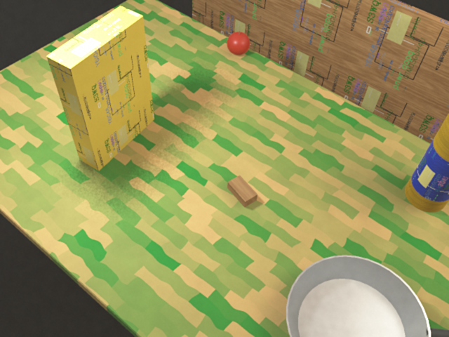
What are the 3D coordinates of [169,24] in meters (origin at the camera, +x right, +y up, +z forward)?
(-0.160, 0.416, 1.339)

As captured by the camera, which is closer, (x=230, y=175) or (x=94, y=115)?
(x=94, y=115)

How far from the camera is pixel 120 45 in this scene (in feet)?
2.834

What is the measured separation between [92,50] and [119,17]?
105 millimetres

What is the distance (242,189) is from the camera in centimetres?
95.7

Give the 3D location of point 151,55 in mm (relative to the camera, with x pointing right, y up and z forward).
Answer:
(-197, 307, 1250)

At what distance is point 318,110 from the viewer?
3.751ft

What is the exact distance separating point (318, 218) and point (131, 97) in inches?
18.31

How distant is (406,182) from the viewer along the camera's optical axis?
1013 mm

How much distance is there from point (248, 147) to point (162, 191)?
0.746 ft

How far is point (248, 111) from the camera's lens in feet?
3.707

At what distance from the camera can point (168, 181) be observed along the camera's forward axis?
0.989m

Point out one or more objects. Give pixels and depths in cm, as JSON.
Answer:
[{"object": "box", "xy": [104, 86], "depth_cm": 87.9}]

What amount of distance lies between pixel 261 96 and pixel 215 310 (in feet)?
1.862

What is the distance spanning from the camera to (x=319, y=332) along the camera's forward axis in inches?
31.34

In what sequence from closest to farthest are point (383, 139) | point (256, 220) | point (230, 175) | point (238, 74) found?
1. point (256, 220)
2. point (230, 175)
3. point (383, 139)
4. point (238, 74)

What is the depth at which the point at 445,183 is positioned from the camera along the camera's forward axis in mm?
889

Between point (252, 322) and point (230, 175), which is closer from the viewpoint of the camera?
point (252, 322)
